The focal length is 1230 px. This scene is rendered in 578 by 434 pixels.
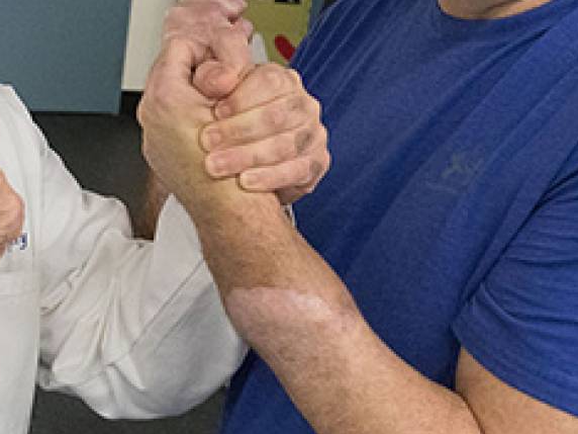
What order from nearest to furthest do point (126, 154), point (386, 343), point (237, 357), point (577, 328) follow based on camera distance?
point (577, 328) → point (386, 343) → point (237, 357) → point (126, 154)

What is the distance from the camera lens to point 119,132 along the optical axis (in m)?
7.23

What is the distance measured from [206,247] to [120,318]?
0.37 m

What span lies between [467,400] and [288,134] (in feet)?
0.85

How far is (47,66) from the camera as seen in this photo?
724 centimetres

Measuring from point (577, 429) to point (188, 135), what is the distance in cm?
39

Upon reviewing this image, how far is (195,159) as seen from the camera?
1.05m

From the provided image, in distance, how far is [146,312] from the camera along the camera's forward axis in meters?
1.37

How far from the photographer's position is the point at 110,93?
7540 mm

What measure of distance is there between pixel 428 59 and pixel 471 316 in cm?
32

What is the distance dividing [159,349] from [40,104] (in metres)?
6.16

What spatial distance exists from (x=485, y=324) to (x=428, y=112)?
251 millimetres

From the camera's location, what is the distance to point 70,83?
24.2 feet

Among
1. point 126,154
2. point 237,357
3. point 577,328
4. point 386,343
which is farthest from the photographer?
point 126,154

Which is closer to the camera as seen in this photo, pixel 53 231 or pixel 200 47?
pixel 200 47

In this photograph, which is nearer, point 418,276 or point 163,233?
point 418,276

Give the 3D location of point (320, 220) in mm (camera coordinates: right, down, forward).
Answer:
(31, 3, 1263)

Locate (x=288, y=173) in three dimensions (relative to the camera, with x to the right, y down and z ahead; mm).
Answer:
(-1, -37, 1041)

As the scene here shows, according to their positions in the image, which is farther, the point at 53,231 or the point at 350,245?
the point at 53,231

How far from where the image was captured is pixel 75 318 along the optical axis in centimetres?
144

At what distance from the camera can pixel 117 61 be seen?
24.6ft

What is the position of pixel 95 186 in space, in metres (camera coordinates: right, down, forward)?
(-0.95, -0.15, 5.97)

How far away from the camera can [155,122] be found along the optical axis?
109 centimetres
